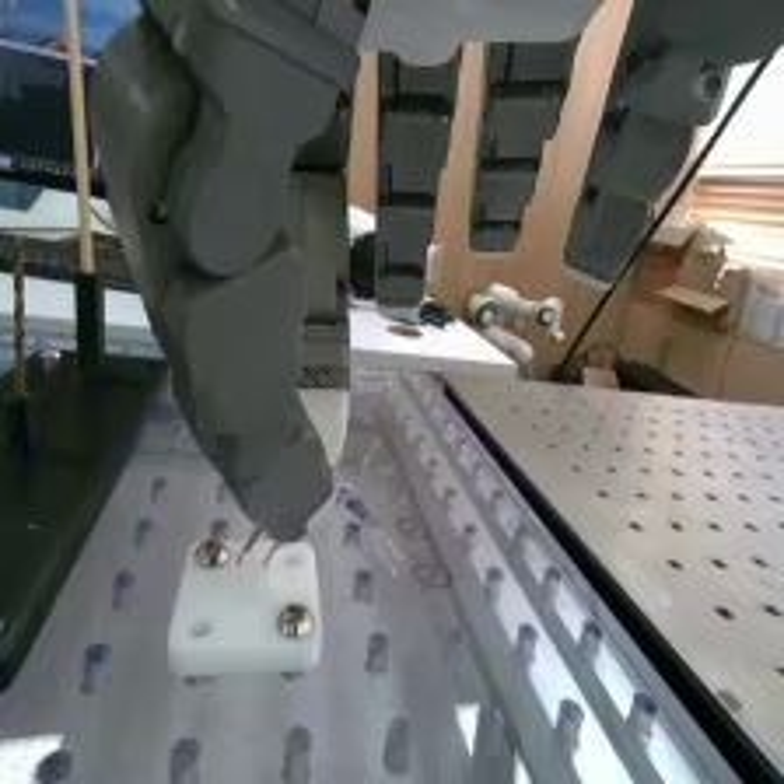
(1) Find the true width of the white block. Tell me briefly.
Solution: I'd estimate 3.8 cm.
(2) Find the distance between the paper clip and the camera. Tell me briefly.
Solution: The paper clip sits about 15.3 cm away.
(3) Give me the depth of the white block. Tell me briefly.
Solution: Approximately 12.4 cm.
